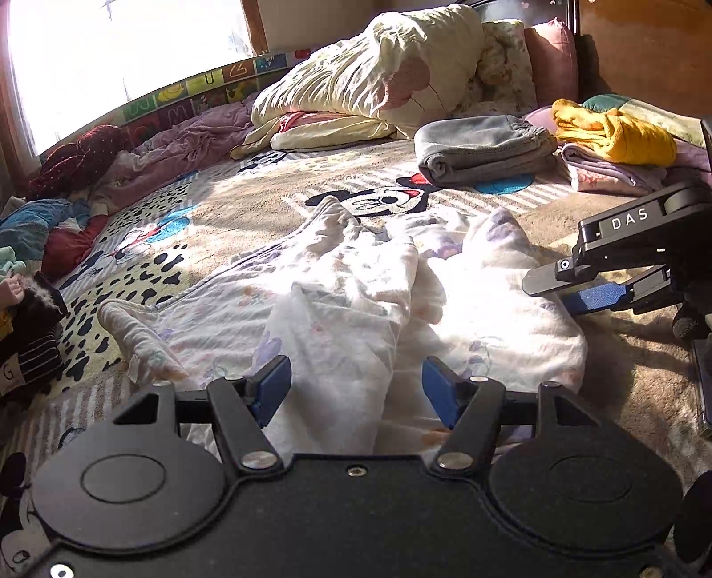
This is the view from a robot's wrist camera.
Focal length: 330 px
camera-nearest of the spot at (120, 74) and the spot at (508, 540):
the spot at (508, 540)
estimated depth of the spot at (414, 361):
8.1 inches
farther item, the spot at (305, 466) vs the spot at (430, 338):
the spot at (430, 338)
